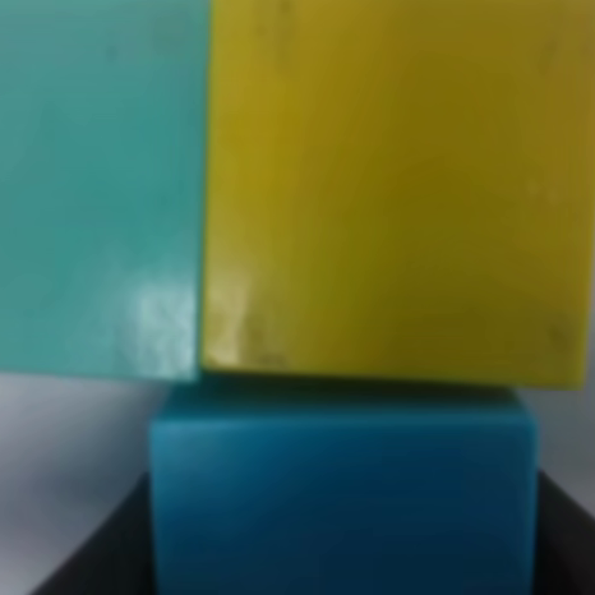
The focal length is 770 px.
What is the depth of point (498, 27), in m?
0.071
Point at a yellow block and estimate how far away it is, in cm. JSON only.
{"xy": [402, 174], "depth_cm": 7.2}
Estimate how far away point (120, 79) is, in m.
0.073
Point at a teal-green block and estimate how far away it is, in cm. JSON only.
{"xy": [46, 174], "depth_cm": 7.5}
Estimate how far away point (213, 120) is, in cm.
7.3
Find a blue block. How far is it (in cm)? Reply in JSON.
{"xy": [338, 494], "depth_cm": 8.1}
